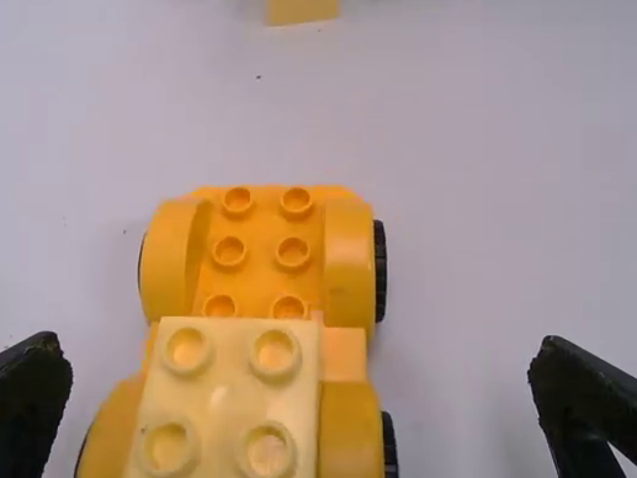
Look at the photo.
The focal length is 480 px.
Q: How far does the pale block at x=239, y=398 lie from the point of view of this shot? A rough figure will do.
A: 84 mm
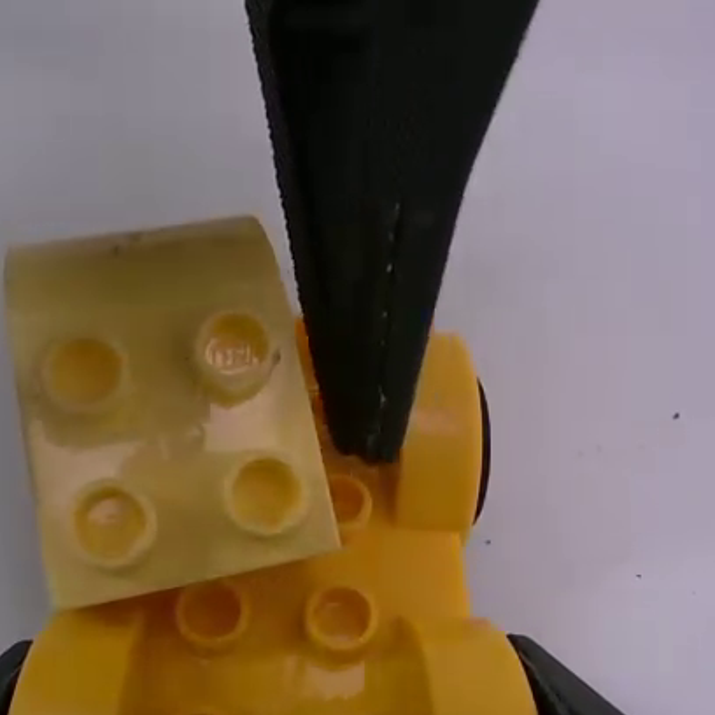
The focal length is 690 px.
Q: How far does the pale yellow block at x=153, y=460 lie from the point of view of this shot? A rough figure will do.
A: 76 mm
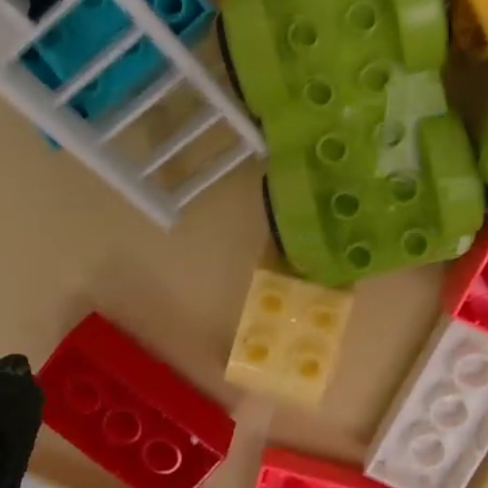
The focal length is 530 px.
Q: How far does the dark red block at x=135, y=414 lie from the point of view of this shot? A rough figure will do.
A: 172 mm
